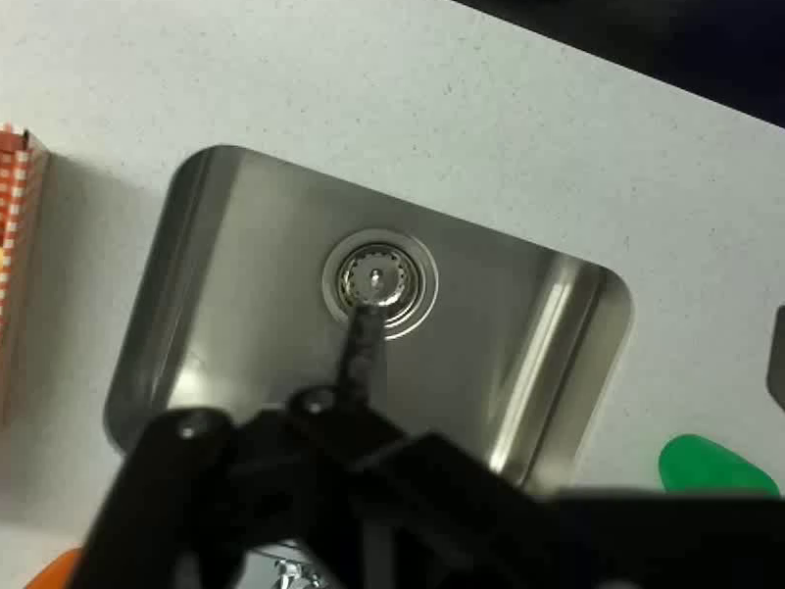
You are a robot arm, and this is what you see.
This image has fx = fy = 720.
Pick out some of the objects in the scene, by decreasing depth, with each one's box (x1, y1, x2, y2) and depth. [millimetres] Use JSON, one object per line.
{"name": "stainless steel sink", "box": [105, 147, 631, 492], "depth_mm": 748}
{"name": "green plastic object", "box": [659, 434, 780, 497], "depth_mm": 579}

